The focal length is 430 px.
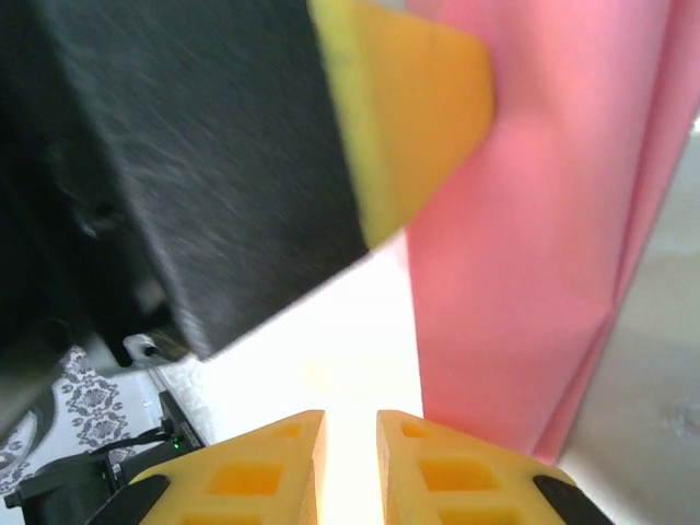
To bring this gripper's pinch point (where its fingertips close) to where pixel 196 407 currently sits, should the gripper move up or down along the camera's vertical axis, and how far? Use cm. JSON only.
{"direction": "down", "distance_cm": 8.5}

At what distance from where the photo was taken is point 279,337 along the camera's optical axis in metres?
0.190

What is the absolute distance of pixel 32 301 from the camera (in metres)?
0.058

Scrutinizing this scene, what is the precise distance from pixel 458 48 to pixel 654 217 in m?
0.040

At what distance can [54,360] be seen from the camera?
6.1cm

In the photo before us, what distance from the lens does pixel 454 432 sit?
7.7 centimetres

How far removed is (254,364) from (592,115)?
0.195 meters

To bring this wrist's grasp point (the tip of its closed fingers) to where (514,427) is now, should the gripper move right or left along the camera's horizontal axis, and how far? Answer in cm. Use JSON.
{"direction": "right", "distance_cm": 3.8}

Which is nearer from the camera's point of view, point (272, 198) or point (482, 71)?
point (272, 198)

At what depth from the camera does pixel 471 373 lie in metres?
0.106

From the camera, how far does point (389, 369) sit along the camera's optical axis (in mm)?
130

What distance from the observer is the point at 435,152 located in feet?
0.221

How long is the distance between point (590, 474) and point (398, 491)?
0.049 meters

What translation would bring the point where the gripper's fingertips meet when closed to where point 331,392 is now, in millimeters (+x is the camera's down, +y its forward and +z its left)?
(12, 69, 8)

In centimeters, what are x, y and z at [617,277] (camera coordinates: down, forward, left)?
(0.2, 7.2, -4.5)

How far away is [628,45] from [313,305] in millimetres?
120

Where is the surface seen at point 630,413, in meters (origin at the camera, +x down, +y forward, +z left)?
(0.026, 0.075, -0.050)

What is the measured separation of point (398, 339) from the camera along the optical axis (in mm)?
123

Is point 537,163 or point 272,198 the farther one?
point 537,163

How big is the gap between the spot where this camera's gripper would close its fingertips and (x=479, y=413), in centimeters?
3.5

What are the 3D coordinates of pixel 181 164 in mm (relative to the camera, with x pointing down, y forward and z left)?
(-11, 47, 19)

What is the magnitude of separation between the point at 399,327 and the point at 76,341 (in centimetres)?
8.0

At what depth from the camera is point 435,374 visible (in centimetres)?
11.6
